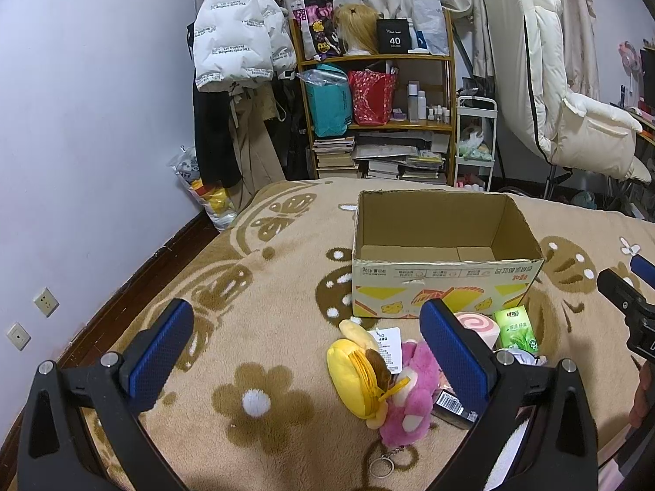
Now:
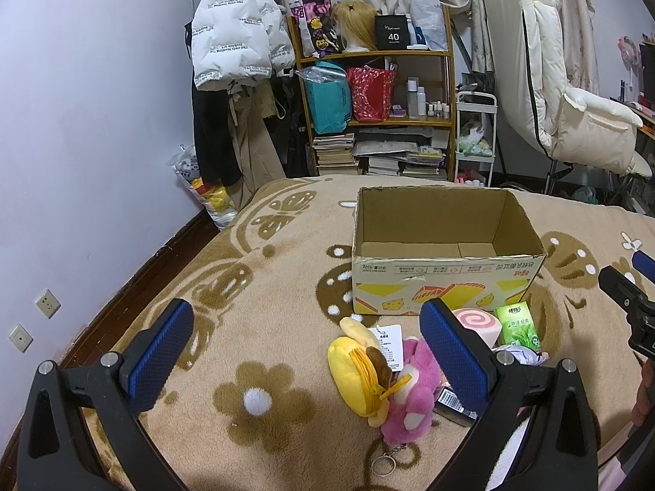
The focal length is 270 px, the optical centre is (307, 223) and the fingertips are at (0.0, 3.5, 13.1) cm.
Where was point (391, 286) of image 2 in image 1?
[391, 289]
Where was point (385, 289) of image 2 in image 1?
[385, 292]
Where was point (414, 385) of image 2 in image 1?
[412, 388]
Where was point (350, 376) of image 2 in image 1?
[349, 379]
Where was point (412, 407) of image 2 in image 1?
[411, 409]
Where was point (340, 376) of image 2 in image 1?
[340, 378]
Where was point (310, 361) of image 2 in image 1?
[309, 363]
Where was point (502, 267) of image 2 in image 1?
[501, 272]
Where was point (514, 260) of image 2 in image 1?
[513, 264]
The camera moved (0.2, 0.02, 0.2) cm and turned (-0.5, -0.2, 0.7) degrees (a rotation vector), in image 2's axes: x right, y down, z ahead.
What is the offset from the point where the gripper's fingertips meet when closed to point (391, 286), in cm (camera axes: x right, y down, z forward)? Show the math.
Match in image 1: (391, 289)
Lens distortion: small
Corrected for the turn = (391, 289) rotated by (0.5, 0.2, -0.7) degrees = (393, 286)
Parallax in x = 393 − 391 = 2 px, too small to triangulate
Depth ≈ 29.0 cm
Right of the camera ≈ 9.7 cm
Down from the camera ≈ 7.2 cm
From the fingertips = (right, down, depth) − fingertips = (9.7, 7.2, 29.0) − (0.0, 3.5, 13.1) = (9.7, 3.7, 15.9) cm
Between the fingers? no
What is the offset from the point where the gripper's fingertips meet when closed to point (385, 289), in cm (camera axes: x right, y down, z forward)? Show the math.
Match in image 1: (385, 292)
Lens distortion: small
Corrected for the turn = (385, 292) rotated by (0.5, 0.2, -0.7) degrees = (387, 289)
Parallax in x = 387 − 385 = 2 px, too small to triangulate
Depth ≈ 29.5 cm
Right of the camera ≈ 9.1 cm
Down from the camera ≈ 7.7 cm
From the fingertips = (right, down, depth) − fingertips = (9.1, 7.7, 29.5) − (0.0, 3.5, 13.1) = (9.1, 4.2, 16.4) cm
Between the fingers? no
